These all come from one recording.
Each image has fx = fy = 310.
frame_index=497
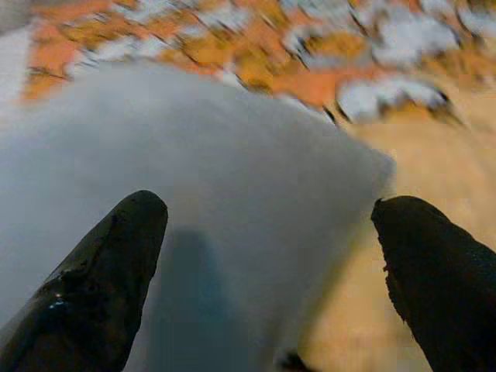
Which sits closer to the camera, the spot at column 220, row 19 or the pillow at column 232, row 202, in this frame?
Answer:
pillow at column 232, row 202
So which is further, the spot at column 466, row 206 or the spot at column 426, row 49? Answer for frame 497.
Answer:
spot at column 426, row 49
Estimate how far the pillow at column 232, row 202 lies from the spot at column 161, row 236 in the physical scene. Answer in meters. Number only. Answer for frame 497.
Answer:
0.049
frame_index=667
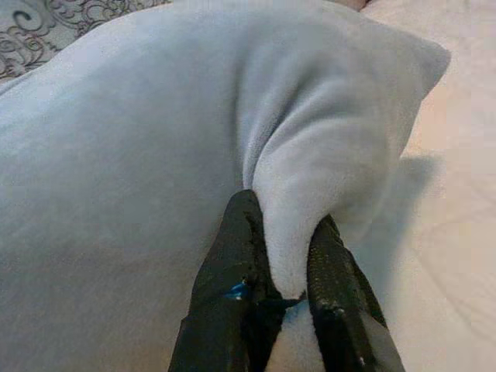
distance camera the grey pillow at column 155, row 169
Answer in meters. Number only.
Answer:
0.099
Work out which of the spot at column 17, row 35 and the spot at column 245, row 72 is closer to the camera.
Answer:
spot at column 245, row 72
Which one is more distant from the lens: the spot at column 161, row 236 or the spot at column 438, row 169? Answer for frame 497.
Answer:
spot at column 438, row 169
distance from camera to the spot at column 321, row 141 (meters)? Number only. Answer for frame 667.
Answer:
0.092
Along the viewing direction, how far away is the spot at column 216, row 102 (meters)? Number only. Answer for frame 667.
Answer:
0.113
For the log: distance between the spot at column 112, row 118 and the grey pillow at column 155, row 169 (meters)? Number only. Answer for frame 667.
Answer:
0.025
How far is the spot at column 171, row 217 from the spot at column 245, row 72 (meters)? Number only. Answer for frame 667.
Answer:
0.060
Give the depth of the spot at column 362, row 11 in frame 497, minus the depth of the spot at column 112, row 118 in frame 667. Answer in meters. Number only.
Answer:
0.515
